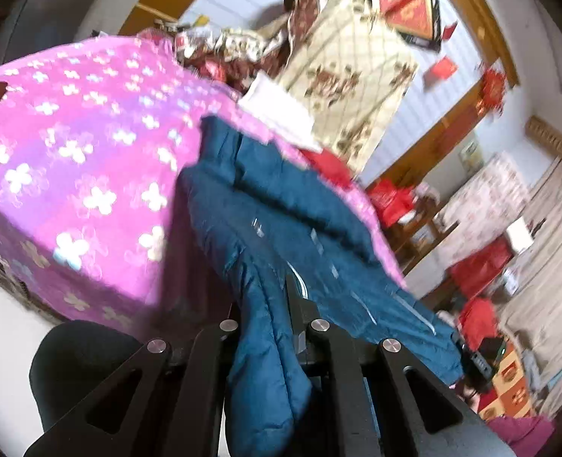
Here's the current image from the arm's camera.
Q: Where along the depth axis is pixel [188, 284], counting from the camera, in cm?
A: The depth is 22.3 cm.
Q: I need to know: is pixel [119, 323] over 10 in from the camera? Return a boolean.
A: false
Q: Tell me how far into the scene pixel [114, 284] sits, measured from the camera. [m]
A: Approximately 0.165 m.
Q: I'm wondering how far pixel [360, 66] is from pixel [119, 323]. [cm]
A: 145.3 cm or so.
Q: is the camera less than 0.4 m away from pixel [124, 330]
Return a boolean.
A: true
